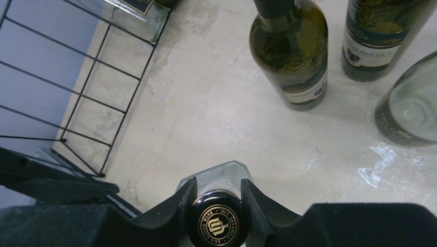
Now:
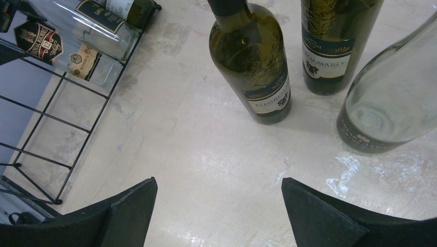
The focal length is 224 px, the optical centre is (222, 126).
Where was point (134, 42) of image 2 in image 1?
[163, 22]
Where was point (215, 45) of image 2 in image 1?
[256, 40]
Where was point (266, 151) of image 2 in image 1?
[297, 137]
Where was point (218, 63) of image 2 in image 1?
[257, 57]
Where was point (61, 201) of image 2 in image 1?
[104, 175]
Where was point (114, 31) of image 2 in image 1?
[144, 12]
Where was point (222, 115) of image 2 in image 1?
[253, 99]
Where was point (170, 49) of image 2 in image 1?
[200, 29]
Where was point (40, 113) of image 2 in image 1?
[78, 94]
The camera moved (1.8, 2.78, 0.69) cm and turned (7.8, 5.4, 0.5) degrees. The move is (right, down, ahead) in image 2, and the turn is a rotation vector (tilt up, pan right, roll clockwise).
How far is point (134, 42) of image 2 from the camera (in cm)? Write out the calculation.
Match in image 1: (163, 22)
Lens distortion: small
With the camera's turn undone = (163, 22) rotated by (-7.8, -5.4, -0.5) degrees = (143, 55)
Parallax in y = 55 - 42 = 13 px
Pixels from centre = 55 - 126 = -71 px
Depth = (focal length * move down - pixels from centre * move ahead) / parallax = (224 * 2.78 - (-71) * 0.69) / 13 = (622.72 - (-48.99)) / 13 = 671.71 / 13 = 51.7 cm
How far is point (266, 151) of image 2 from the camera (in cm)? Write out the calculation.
Match in image 1: (297, 137)
Lens distortion: small
With the camera's turn undone = (297, 137) rotated by (-7.8, -5.4, -0.5) degrees = (275, 167)
Parallax in y = 167 - 151 = 16 px
Pixels from centre = 167 - 126 = 41 px
Depth = (focal length * move down - pixels from centre * move ahead) / parallax = (224 * 2.78 - 41 * 0.69) / 16 = (622.72 - 28.29) / 16 = 594.43 / 16 = 37.2 cm
